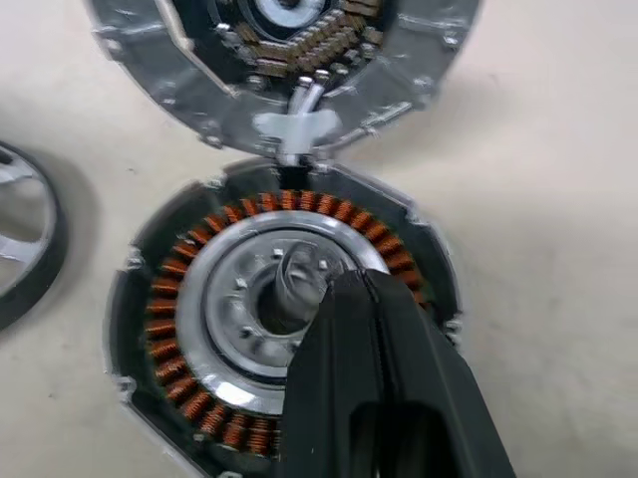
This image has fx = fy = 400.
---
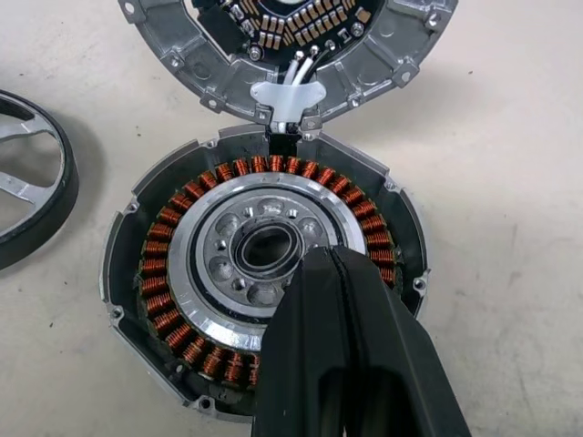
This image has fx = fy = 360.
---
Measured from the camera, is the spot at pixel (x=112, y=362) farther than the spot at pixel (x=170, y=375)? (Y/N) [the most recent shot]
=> Y
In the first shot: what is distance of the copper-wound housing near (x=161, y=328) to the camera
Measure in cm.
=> 11
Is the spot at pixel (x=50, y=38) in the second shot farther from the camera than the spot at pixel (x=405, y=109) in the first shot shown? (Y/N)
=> Y
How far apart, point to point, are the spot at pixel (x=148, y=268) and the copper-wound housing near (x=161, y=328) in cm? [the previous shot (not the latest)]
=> 2
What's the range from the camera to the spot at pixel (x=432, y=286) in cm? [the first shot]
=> 11
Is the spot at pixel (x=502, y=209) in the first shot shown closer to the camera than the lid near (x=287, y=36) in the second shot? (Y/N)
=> N
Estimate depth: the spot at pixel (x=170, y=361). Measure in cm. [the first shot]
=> 10
